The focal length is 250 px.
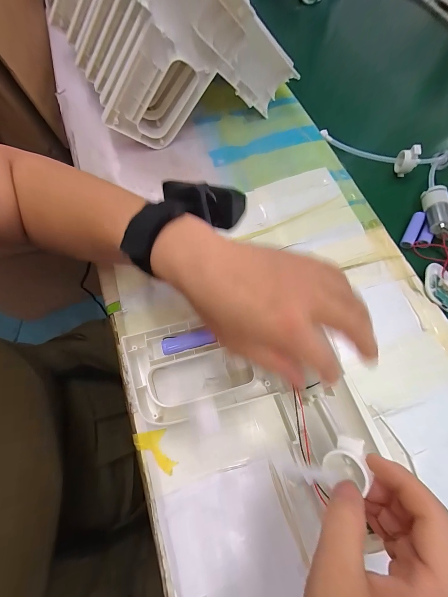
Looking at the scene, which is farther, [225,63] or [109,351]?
[109,351]

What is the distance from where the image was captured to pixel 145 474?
0.221 m

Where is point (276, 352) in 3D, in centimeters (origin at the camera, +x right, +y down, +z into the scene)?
(3.3, 3.4, 15.6)

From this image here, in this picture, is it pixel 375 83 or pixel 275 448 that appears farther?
pixel 375 83

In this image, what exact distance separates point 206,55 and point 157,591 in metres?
0.655

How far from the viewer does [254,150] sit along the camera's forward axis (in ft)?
1.155

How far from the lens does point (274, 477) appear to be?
22.2 centimetres

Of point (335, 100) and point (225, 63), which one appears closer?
point (225, 63)

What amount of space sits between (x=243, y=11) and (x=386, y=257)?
1.018 feet

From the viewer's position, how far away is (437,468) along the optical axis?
218 millimetres

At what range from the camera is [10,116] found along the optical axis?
38.8cm

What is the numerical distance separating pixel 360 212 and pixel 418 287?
11.2 cm

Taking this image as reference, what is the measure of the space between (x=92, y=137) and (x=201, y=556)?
481mm

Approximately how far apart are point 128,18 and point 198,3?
82 mm

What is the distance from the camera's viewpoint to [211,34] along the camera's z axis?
302 millimetres

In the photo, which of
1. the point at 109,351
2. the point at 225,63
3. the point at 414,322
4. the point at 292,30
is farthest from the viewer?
the point at 292,30

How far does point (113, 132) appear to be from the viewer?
0.324m

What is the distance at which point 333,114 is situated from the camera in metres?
1.007

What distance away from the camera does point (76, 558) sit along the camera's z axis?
9.75 inches

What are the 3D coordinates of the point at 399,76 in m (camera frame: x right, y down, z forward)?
(0.596, -0.753, 0.845)

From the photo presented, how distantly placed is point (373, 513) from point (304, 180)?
34.2 centimetres

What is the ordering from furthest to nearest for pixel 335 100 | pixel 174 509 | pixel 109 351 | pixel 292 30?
pixel 335 100, pixel 292 30, pixel 109 351, pixel 174 509

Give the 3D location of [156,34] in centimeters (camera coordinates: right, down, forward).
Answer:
(-7.0, -27.4, 25.9)
